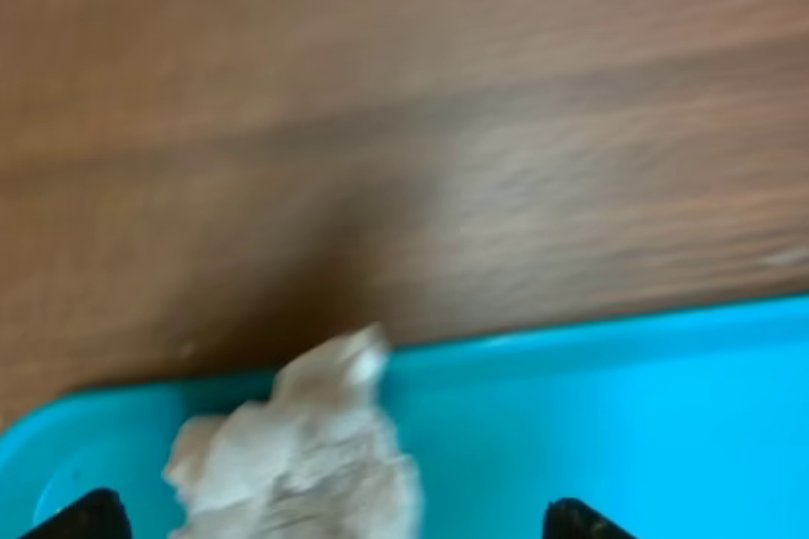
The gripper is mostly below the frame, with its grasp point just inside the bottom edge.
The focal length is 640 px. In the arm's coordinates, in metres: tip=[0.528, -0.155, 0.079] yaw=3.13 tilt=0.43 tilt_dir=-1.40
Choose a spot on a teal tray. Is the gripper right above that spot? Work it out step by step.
Teal tray: pixel (747, 424)
Going straight down, the gripper lands at: (348, 452)
Offset right in the image ≈ 0.101 m
Offset up in the image ≈ 0.000 m
Image right, in the arm's axes = (cos(yaw), sin(yaw)) = (cos(3.13), sin(3.13)) = (-1.000, 0.012)
Image up, in the arm's axes = (-sin(yaw), cos(yaw)) = (-0.012, -1.000)
Move = offset right × image right + offset up × image up = 0.101 × (-1.000, 0.012) + 0.000 × (-0.012, -1.000) = (-0.101, 0.001) m
Target = tip + move = (0.528, -0.155) + (-0.101, 0.001) = (0.427, -0.154) m
Length of the move = √((-0.101)² + 0.001²) = 0.101 m
Lined up (within 0.02 m)? 0.101 ≥ 0.02, so no
